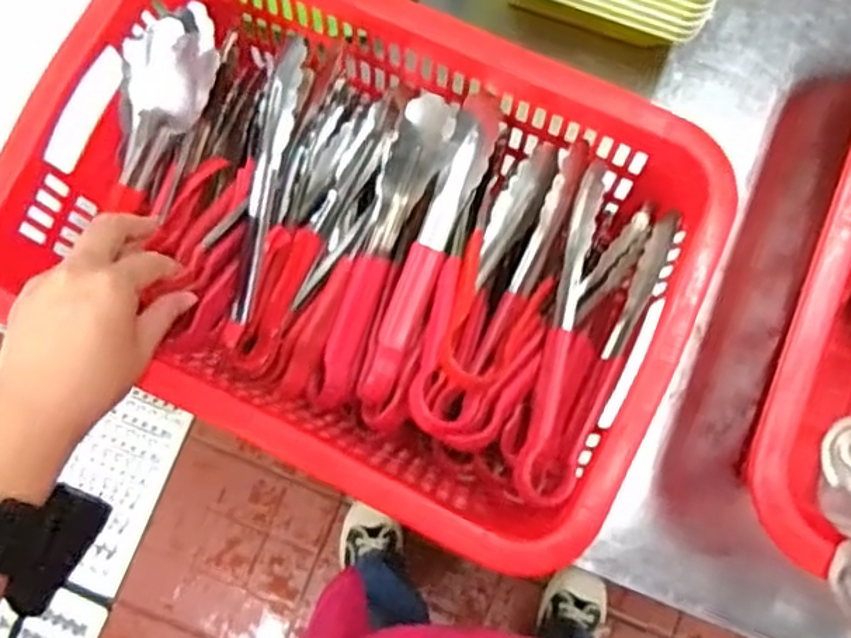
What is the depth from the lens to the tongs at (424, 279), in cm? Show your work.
Edges: (484, 93), (371, 428)
Physical span across the view ≈ 24.4 cm
Span in pixels = √((484 − 371)² + (428 − 93)²) = 354 px
Focal length ≈ 820 px
Distance = focal length × physical span ÷ span in pixels = 820 × 24.4 ÷ 354 = 56.5 cm
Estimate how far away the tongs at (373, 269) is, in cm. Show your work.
Edges: (438, 95), (320, 405)
Physical span across the view ≈ 23.3 cm
Span in pixels = √((438 − 320)² + (405 − 95)²) = 332 px
Distance = focal length × physical span ÷ span in pixels = 820 × 23.3 ÷ 332 = 57.5 cm
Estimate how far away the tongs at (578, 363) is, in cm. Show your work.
Edges: (640, 208), (540, 507)
Physical span across the view ≈ 21.3 cm
Span in pixels = √((640 − 540)² + (507 − 208)²) = 315 px
Distance = focal length × physical span ÷ span in pixels = 820 × 21.3 ÷ 315 = 55.4 cm
